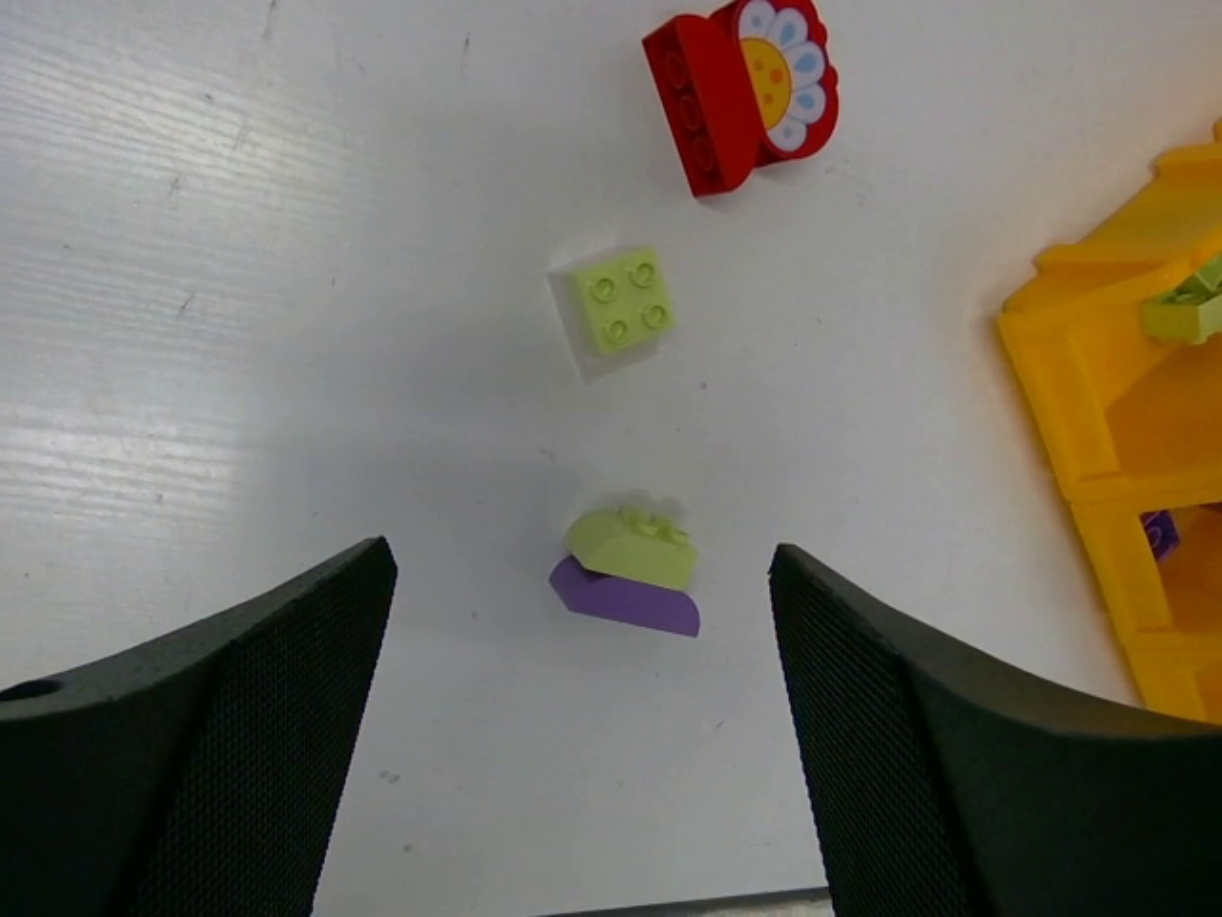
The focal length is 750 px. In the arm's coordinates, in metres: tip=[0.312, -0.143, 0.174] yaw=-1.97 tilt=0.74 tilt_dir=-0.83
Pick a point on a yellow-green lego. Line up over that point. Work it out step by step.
Yellow-green lego: pixel (625, 543)
Going straight down, the gripper lands at: (452, 422)
Error right in the picture ≈ 0.064 m
Error up in the picture ≈ -0.048 m
Picture right, in the arm's axes = (cos(yaw), sin(yaw)) = (cos(-1.97), sin(-1.97)) = (-0.389, -0.921)
Picture up, in the arm's axes = (-sin(yaw), cos(yaw)) = (0.921, -0.389)
Move = error right × picture right + error up × picture up = 0.064 × (-0.389, -0.921) + (-0.048) × (0.921, -0.389) = (-0.069, -0.040) m
Goal = tip + move = (0.312, -0.143) + (-0.069, -0.040) = (0.243, -0.183) m
Length of the move = √((-0.069)² + (-0.040)²) = 0.080 m
Lined up before moving (within 0.02 m)? 0.080 ≥ 0.02, so no
